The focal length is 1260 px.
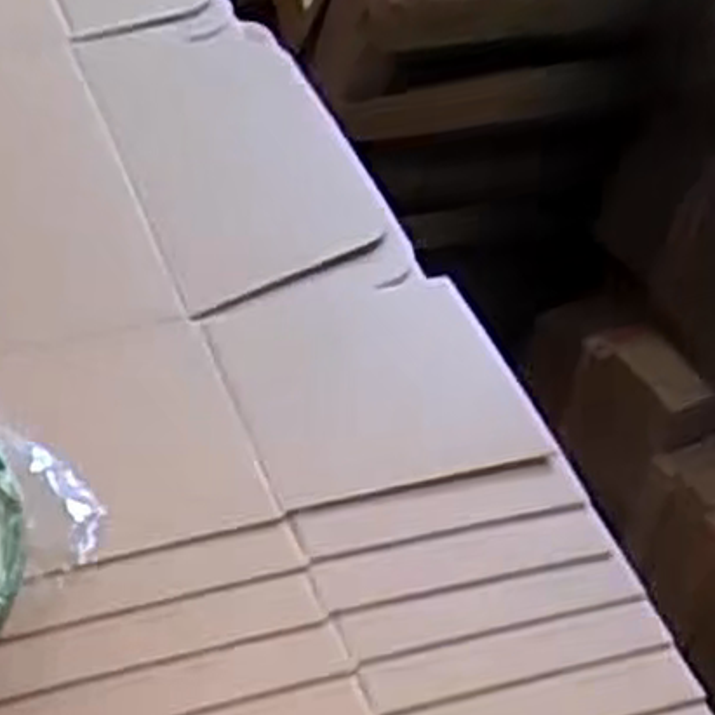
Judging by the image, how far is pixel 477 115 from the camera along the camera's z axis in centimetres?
133.6

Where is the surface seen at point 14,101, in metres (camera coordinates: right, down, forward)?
(-0.235, -0.174, 0.866)

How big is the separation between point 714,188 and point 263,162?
1.359 ft

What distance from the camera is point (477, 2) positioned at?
3.735 ft

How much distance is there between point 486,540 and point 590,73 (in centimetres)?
80.4

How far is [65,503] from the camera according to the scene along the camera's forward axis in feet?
1.701

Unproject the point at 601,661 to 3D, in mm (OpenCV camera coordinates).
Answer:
(101, 127, 527)

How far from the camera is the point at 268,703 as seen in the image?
1.604 feet

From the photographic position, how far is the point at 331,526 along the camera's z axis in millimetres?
547

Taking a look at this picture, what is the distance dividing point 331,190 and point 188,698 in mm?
569

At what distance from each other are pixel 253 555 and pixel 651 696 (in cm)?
17.3

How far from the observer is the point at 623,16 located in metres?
1.192

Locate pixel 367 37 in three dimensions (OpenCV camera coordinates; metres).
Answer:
(0.006, -0.289, 1.196)

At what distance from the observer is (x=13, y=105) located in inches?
34.39

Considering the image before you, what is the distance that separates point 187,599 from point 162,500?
17.2cm

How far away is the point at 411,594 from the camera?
0.534 meters

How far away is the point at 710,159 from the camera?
1147mm
